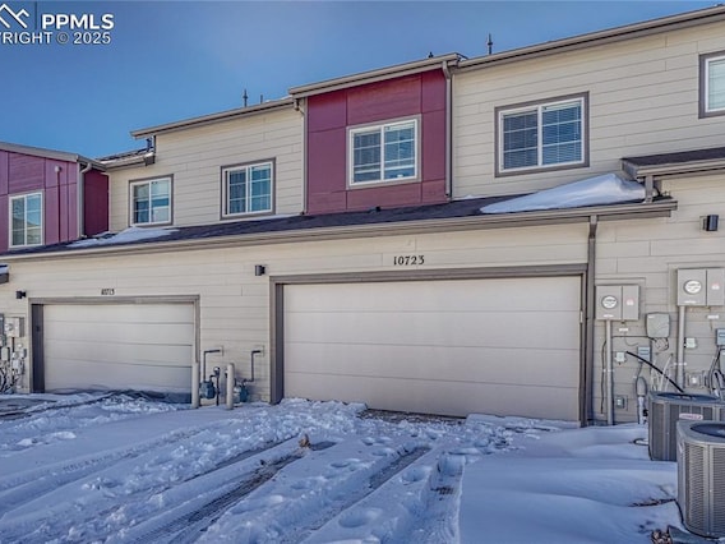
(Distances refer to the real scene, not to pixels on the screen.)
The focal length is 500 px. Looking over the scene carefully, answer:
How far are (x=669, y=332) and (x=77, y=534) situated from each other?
6246 millimetres

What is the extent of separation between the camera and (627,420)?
6145mm

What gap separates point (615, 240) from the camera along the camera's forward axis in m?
6.24

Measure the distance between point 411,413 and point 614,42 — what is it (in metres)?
6.17

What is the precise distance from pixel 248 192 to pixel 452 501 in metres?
7.78

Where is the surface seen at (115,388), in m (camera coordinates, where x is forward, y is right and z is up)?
(10.20, -5.00, -2.36)

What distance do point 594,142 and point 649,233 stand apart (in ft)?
6.39

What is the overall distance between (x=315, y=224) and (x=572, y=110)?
170 inches

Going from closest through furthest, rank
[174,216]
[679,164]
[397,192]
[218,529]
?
[218,529]
[679,164]
[397,192]
[174,216]

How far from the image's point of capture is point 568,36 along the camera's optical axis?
297 inches

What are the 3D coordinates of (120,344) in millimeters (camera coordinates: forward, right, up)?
(10156, -4875, -1453)

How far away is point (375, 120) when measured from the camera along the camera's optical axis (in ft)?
29.4

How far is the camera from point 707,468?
2955mm

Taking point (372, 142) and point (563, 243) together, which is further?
point (372, 142)

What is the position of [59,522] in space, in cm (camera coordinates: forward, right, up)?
(378, -227, -188)

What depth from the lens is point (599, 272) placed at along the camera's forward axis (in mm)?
6317

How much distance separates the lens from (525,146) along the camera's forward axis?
7.91 metres

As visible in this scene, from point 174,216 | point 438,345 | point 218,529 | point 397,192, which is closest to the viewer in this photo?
point 218,529

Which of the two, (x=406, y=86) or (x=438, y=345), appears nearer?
(x=438, y=345)

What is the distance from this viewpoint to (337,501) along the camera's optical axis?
4.09 metres

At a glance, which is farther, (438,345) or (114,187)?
(114,187)

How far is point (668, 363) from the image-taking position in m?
6.00

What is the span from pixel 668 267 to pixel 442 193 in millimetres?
3538
